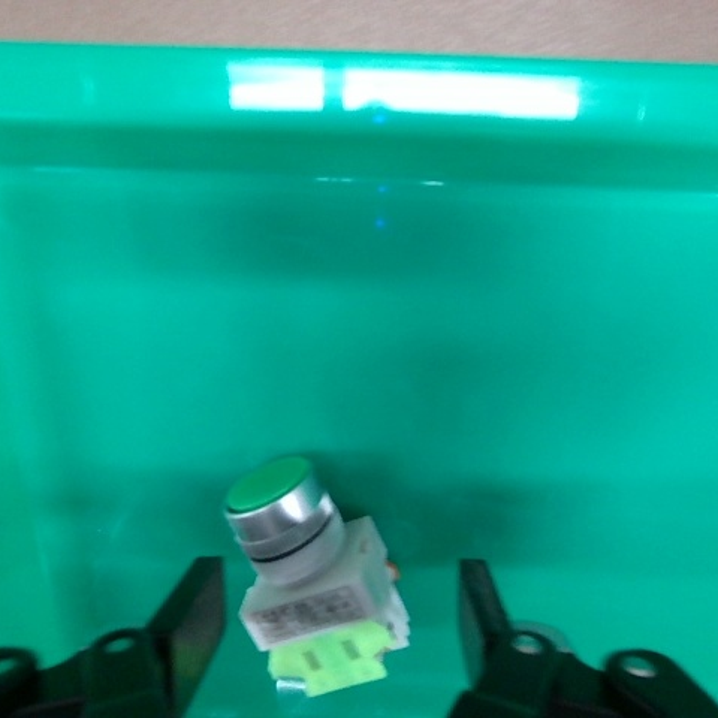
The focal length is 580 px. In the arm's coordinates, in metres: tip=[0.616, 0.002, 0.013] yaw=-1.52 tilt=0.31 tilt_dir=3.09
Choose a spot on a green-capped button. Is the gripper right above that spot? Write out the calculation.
Green-capped button: at (296, 560)
Where the gripper would land: (340, 584)
Gap right in the image ≈ -0.010 m
Gap up in the image ≈ 0.017 m
Image right, in the arm's axes = (cos(yaw), sin(yaw)) = (cos(-1.52), sin(-1.52)) = (0.051, -0.999)
Image up, in the arm's axes = (-sin(yaw), cos(yaw)) = (0.999, 0.051)
Move = gap right * image right + gap up * image up = -0.010 * (0.051, -0.999) + 0.017 * (0.999, 0.051) = (0.016, 0.011) m
Target = tip + move = (0.616, 0.002) + (0.016, 0.011) = (0.632, 0.013) m
Length of the move = sqrt(0.016^2 + 0.011^2) = 0.019 m
Lined up (within 0.02 m)? 0.019 < 0.02, so yes
